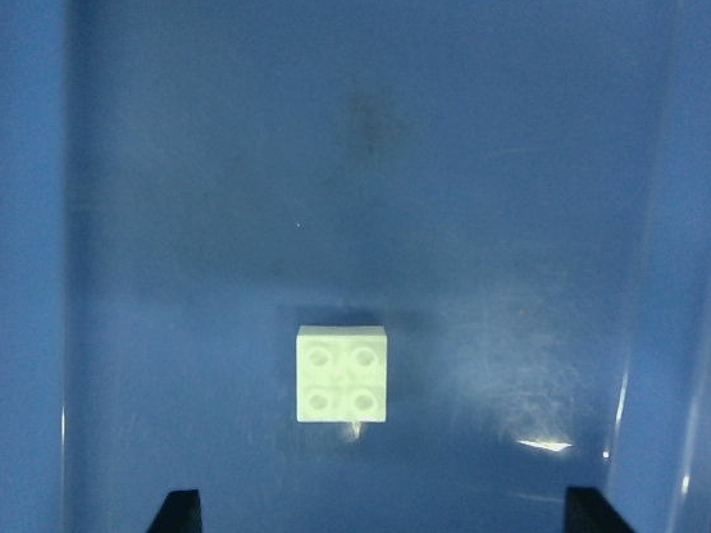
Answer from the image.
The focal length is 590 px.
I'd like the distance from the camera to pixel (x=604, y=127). 22.8 cm
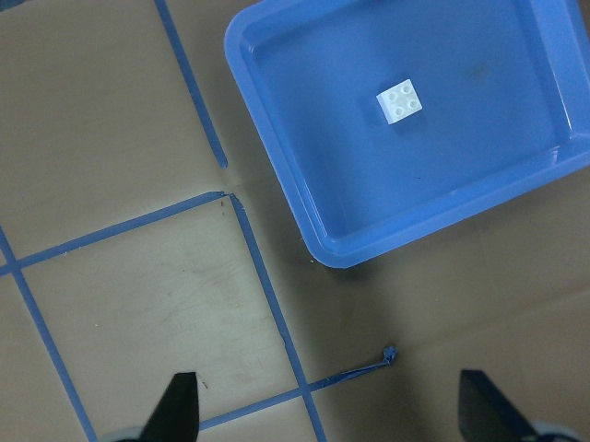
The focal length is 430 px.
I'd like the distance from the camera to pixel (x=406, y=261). 47.0 cm
